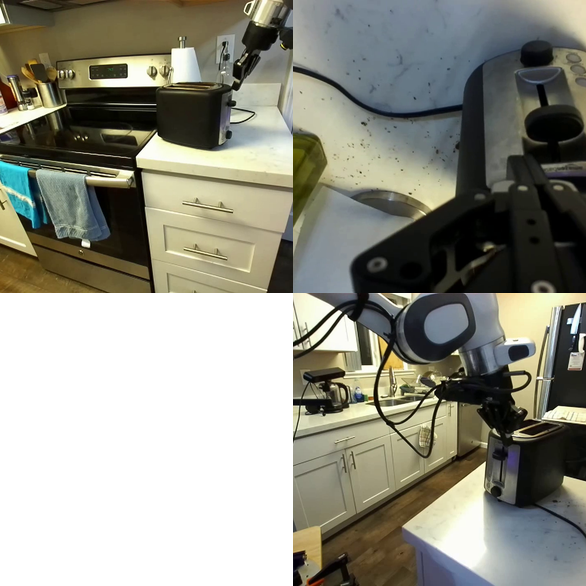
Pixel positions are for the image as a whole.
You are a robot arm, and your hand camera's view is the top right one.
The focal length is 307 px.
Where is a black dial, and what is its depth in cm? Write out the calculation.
Position in the image: (536, 53)
Endpoints: (521, 54), (552, 52)
Apparent span = sqrt((552 - 521)^2 + (54 - 52)^2) = 31 px
Actual span ≈ 2.7 cm
Depth = focal length * actual span / apparent span = 307 * 2.7 / 31 = 26.7 cm
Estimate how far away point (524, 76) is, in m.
0.27
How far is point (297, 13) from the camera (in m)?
0.30
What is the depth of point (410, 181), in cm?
46.0
